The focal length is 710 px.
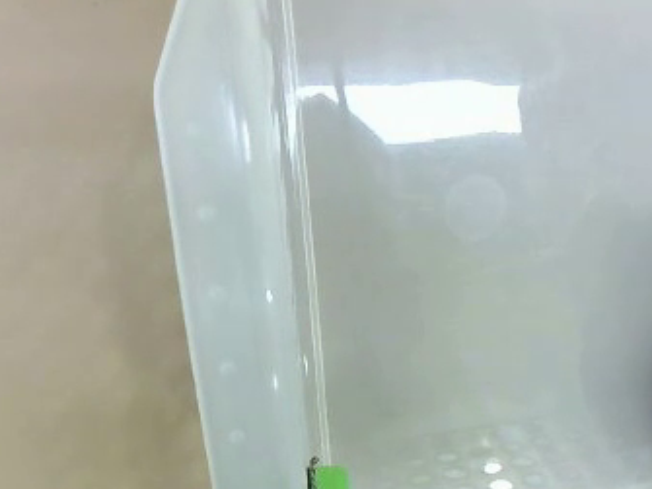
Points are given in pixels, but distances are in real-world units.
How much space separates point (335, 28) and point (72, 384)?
4.24 inches

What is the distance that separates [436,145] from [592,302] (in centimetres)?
6.3

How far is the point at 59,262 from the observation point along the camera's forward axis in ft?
0.526

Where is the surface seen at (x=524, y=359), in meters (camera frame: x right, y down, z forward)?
(0.053, 0.030, 0.182)

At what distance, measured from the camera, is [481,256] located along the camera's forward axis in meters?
0.173

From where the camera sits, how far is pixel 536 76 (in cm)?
16.3

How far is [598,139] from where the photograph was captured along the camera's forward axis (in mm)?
170

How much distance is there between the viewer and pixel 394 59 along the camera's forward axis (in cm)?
15.7

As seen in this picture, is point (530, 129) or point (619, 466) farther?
point (619, 466)

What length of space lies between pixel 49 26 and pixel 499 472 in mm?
166

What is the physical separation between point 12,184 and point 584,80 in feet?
0.460

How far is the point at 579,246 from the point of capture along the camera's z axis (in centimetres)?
17.7

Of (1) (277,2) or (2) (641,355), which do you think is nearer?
(1) (277,2)

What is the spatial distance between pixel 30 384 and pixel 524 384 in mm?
131

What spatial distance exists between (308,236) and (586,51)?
3.27 inches

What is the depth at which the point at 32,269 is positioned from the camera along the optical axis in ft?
0.524

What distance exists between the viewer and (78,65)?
0.493ft

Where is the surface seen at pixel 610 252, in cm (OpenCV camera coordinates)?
(7.6, 0.1, 17.9)

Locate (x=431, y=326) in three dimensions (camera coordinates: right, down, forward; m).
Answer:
(0.027, 0.020, 0.175)

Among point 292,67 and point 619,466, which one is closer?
point 292,67

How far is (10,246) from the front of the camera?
15.8cm
